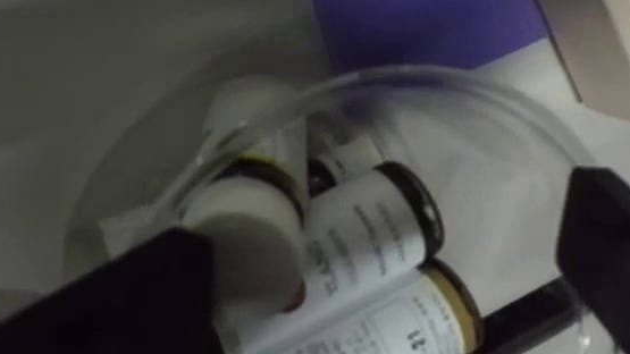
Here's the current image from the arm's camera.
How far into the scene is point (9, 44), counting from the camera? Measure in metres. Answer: 0.183 metres
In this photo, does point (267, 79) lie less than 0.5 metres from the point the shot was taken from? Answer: yep
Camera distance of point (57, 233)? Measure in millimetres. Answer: 201 millimetres
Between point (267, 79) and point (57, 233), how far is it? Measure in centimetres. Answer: 6.5 centimetres
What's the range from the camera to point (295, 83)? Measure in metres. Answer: 0.217 metres
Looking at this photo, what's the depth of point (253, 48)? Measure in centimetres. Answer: 21.1 centimetres
